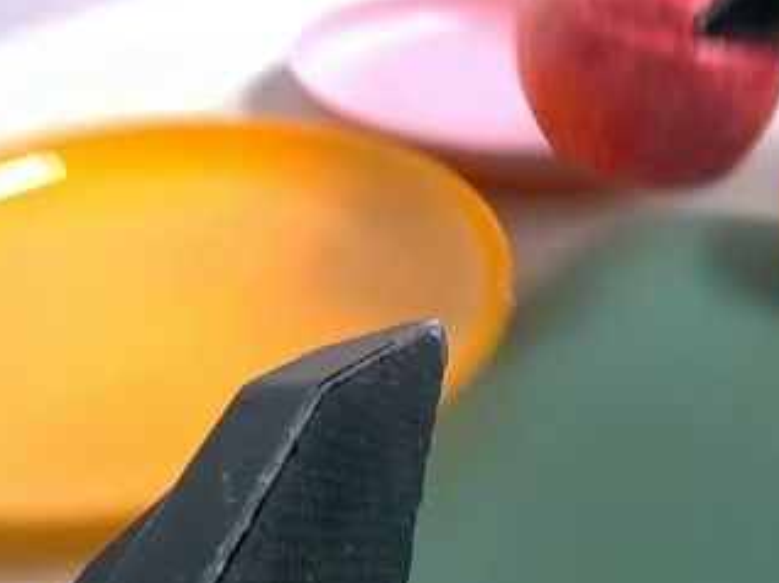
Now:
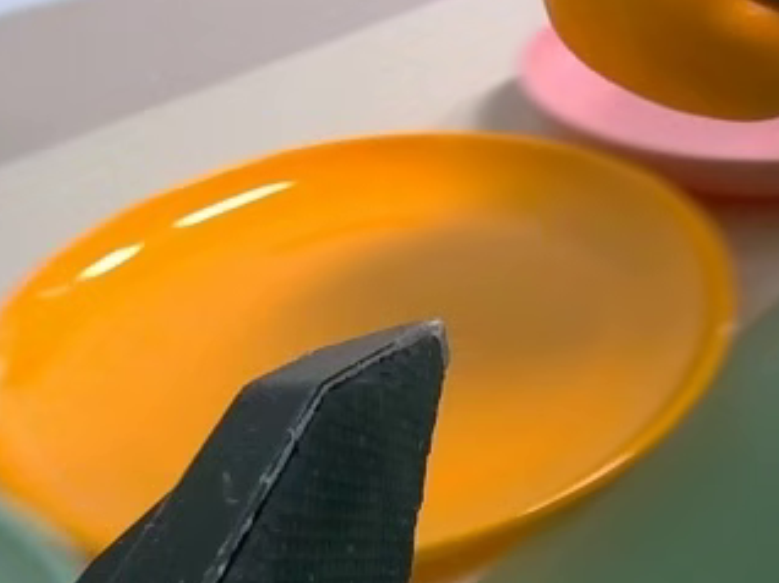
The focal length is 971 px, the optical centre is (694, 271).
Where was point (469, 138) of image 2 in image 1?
[250, 127]
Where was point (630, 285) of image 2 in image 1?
[419, 260]
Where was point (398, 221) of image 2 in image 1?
[184, 205]
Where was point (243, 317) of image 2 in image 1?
[36, 296]
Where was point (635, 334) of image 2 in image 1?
[427, 302]
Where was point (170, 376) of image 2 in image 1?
out of view
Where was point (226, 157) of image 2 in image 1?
out of view
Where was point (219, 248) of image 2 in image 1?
out of view
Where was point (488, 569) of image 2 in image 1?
hidden
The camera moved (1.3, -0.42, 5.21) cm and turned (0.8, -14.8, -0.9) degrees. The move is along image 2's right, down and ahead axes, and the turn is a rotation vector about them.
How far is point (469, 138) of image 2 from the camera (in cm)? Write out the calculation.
In image 1: (250, 127)
Lens distortion: small
With the camera's turn undone = (250, 127) rotated by (-0.8, 14.8, 0.9) degrees = (529, 147)
Parallax in x = 529 − 469 = 60 px
Pixels from centre = 529 − 694 = -165 px
Depth = (focal length × move right − pixels from centre × move ahead) ÷ parallax = (971 × 1.3 − (-165) × 5.21) ÷ 60 = (1262.3 − (-859.65)) ÷ 60 = 2121.95 ÷ 60 = 35.4 cm
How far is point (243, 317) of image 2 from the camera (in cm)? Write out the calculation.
In image 1: (36, 296)
Lens distortion: too large to triangulate
Estimated depth ≈ 29.3 cm
